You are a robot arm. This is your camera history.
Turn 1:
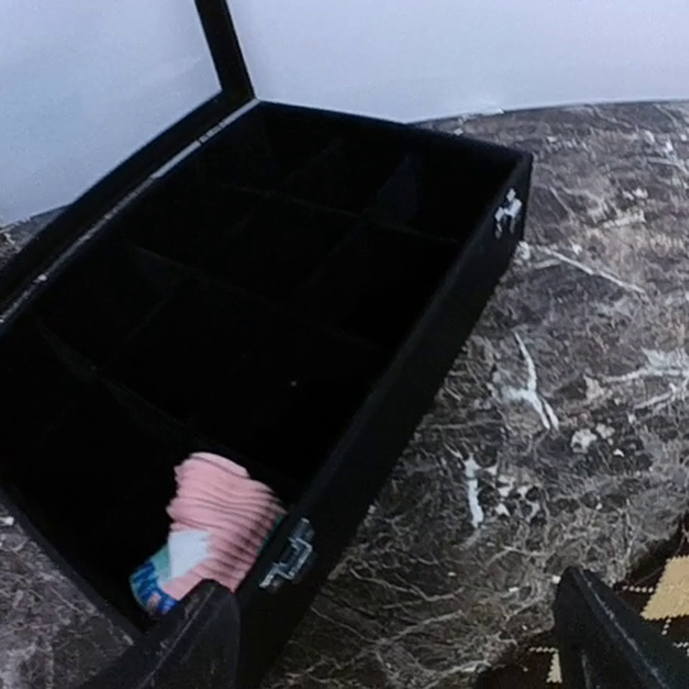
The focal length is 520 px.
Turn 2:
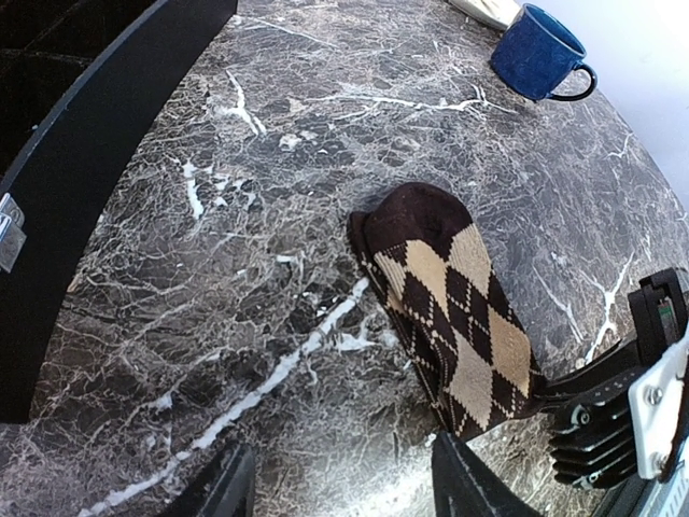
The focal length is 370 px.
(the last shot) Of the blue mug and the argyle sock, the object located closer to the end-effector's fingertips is the argyle sock.
